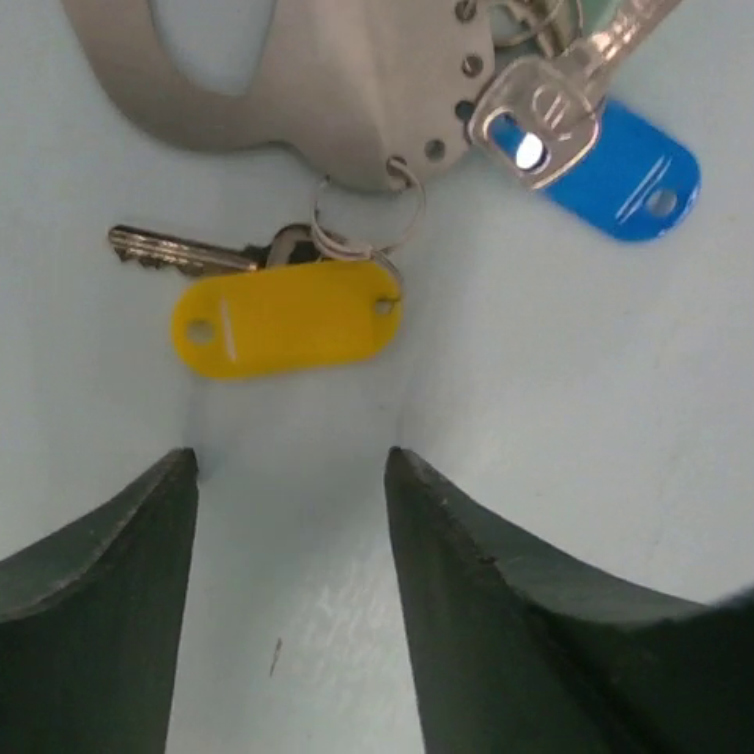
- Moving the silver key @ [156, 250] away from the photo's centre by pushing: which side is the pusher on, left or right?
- right
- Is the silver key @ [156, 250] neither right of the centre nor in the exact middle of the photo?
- yes
